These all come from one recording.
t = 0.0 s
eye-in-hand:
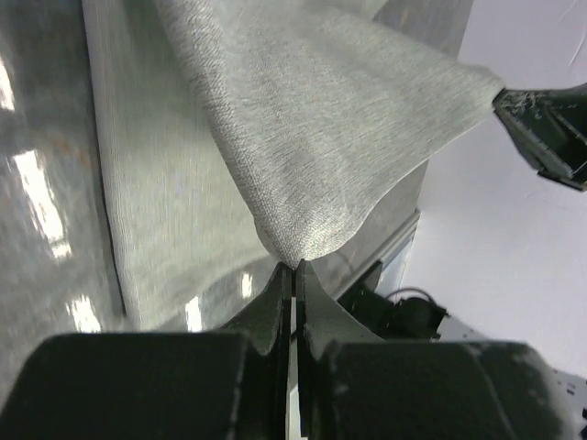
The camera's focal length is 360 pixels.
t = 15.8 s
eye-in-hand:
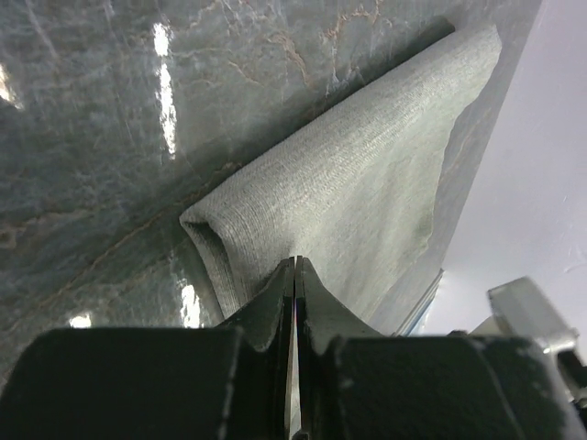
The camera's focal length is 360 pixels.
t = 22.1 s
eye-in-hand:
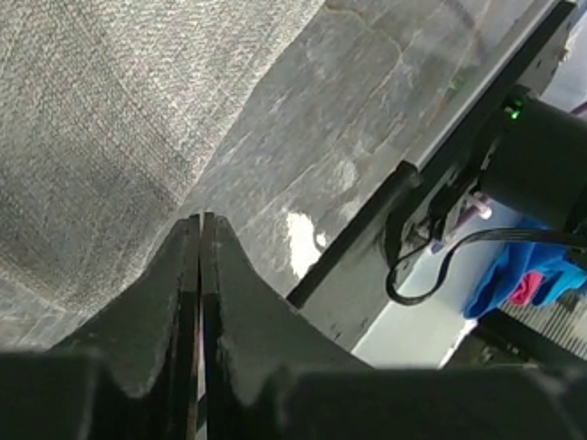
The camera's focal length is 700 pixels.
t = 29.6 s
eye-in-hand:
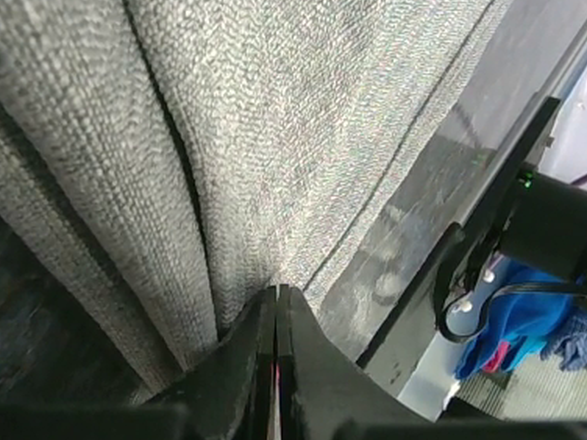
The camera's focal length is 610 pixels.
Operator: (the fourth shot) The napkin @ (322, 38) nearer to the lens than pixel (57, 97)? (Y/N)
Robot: N
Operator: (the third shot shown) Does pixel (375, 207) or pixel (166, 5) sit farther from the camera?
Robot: pixel (375, 207)
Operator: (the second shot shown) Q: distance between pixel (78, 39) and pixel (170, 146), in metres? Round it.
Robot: 0.03
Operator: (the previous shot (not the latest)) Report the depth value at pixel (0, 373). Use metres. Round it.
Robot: 0.03
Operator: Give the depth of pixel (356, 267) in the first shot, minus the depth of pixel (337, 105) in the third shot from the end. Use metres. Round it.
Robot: 0.44
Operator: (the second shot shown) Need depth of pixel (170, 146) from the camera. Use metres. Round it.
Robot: 0.10
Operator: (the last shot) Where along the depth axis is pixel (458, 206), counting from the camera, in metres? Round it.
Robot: 0.34
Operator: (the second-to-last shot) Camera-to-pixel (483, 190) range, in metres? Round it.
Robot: 0.41
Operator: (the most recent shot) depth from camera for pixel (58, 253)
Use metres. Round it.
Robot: 0.08
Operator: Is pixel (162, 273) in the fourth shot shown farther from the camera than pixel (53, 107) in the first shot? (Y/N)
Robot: N
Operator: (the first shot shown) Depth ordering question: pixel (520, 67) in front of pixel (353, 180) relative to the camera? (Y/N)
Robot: N
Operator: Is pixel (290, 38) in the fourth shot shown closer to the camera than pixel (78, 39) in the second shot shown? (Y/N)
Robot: N
